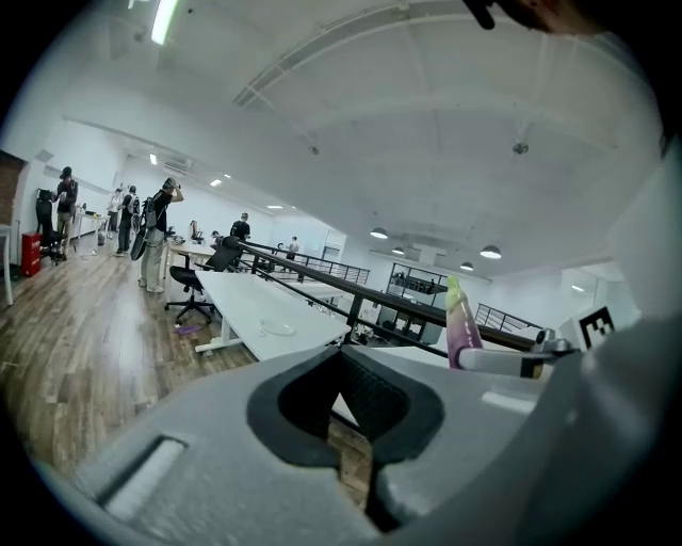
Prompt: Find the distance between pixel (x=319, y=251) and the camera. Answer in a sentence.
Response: From the lens, pixel (x=319, y=251) is about 7.6 metres away.

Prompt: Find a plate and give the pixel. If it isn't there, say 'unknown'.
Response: (x=279, y=328)

